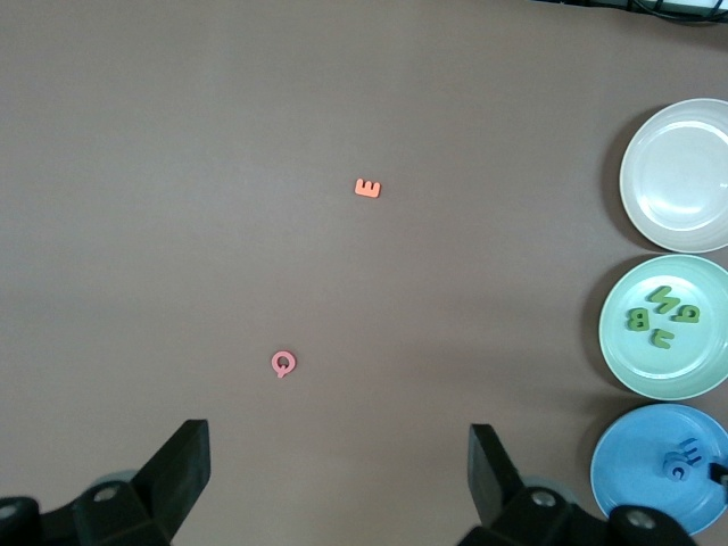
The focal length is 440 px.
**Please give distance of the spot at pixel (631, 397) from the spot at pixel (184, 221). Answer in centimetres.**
67.9 centimetres

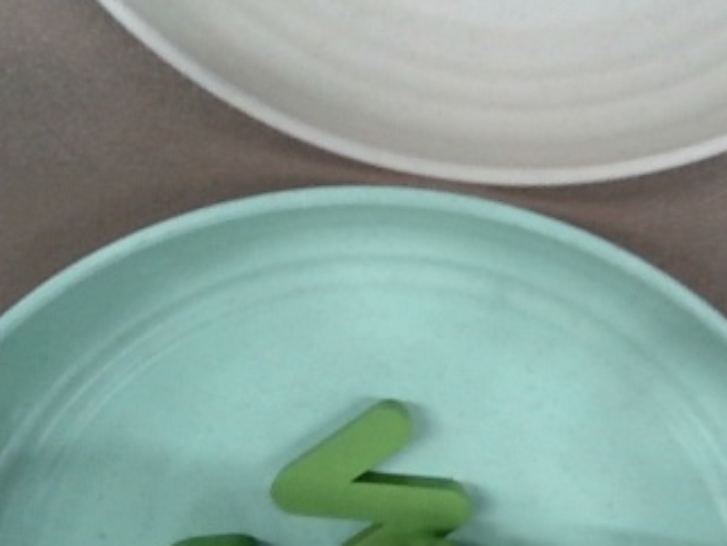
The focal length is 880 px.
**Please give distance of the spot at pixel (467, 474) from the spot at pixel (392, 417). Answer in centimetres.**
2.0 centimetres

